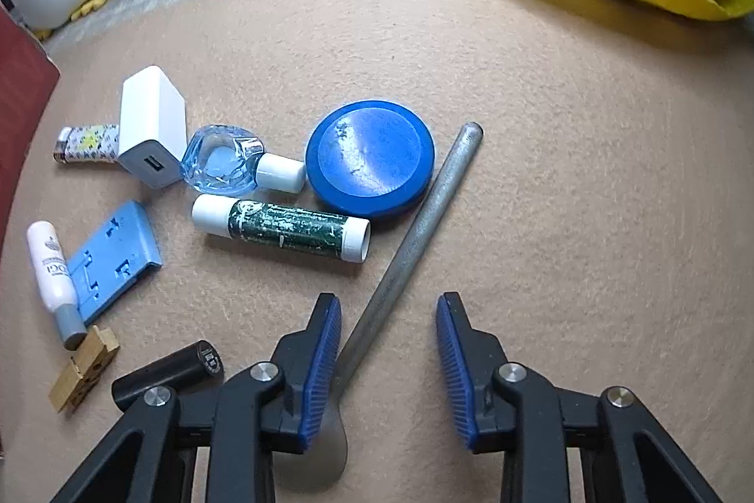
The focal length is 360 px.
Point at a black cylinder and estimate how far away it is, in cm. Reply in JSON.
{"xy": [197, 363], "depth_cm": 10.8}
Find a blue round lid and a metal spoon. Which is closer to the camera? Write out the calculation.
Blue round lid: at (371, 153), depth ≈ 13.6 cm
Metal spoon: at (312, 472), depth ≈ 10.2 cm
Comparison: 10.2 < 13.6
Closer to the camera: metal spoon
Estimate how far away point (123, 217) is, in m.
0.139
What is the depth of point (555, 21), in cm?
18.0
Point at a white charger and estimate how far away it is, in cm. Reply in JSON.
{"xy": [151, 145], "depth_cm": 12.5}
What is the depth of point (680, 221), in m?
0.132
